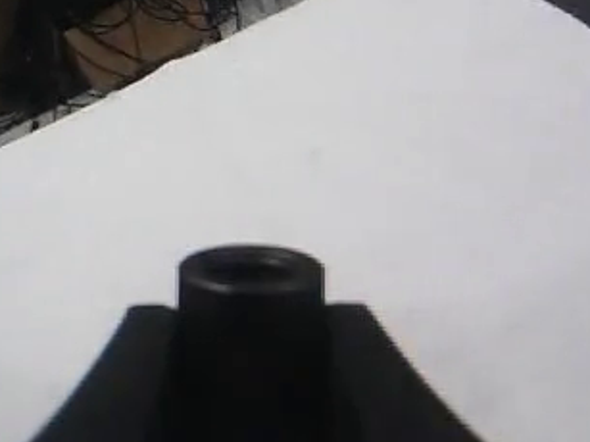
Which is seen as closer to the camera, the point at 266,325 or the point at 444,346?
the point at 266,325

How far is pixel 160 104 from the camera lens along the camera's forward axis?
801 mm

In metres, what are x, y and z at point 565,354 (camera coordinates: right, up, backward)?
(0.149, -0.072, -0.542)

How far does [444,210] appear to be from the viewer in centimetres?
63.6

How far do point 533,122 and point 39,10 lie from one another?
5.398 ft

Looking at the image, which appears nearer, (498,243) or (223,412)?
(223,412)

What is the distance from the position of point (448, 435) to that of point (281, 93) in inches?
27.22

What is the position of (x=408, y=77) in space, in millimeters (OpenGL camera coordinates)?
(90, 113, -742)

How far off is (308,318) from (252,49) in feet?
2.403

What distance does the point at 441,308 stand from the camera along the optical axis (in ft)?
1.916

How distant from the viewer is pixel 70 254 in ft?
2.287

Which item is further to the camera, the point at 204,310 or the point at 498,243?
the point at 498,243

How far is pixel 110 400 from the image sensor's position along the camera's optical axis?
9.2 centimetres

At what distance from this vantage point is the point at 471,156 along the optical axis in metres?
0.665

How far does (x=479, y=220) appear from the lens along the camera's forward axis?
0.624m

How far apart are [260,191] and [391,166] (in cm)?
9.7

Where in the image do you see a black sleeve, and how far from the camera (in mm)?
(248, 408), 108 mm

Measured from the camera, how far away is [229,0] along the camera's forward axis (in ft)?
7.078
